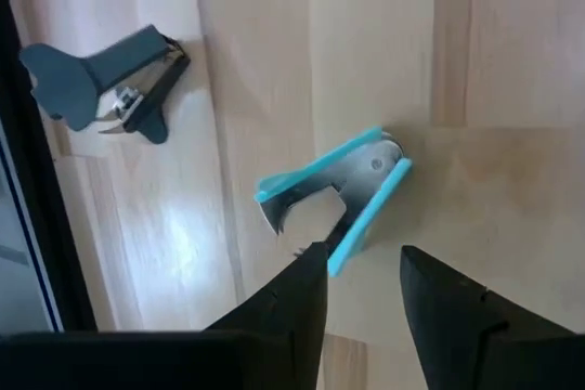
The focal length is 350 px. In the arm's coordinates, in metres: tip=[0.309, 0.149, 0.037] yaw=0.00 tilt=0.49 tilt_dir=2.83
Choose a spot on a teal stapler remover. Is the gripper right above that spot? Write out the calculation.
Teal stapler remover: at (364, 170)
Going straight down, the gripper lands at: (393, 234)
Gap right in the picture ≈ -0.007 m
Gap up in the picture ≈ 0.025 m
Picture right, in the arm's axes = (cos(yaw), sin(yaw)) = (cos(0.00), sin(0.00)) = (1.000, 0.000)
Picture up, in the arm's axes = (-sin(yaw), cos(yaw)) = (0.000, 1.000)
Move = gap right · picture right + gap up · picture up = -0.007 · (1.000, 0.000) + 0.025 · (0.000, 1.000) = (-0.007, 0.025) m
New position = tip + move = (0.309, 0.149) + (-0.007, 0.025) = (0.302, 0.174) m
Distance to move = √((-0.007)² + 0.025²) = 0.026 m
Lined up (within 0.02 m)? 0.026 ≥ 0.02, so no
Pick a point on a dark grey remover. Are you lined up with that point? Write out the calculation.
Dark grey remover: at (128, 59)
Going straight down, the gripper lands at: (393, 234)
Gap right in the picture ≈ -0.097 m
Gap up in the picture ≈ 0.066 m
Picture right, in the arm's axes = (cos(yaw), sin(yaw)) = (cos(0.00), sin(0.00)) = (1.000, 0.000)
Picture up, in the arm's axes = (-sin(yaw), cos(yaw)) = (0.000, 1.000)
Move = gap right · picture right + gap up · picture up = -0.097 · (1.000, 0.000) + 0.066 · (0.000, 1.000) = (-0.097, 0.066) m
New position = tip + move = (0.309, 0.149) + (-0.097, 0.066) = (0.212, 0.215) m
Distance to move = √((-0.097)² + 0.066²) = 0.117 m
Lined up (within 0.02 m)? 0.117 ≥ 0.02, so no
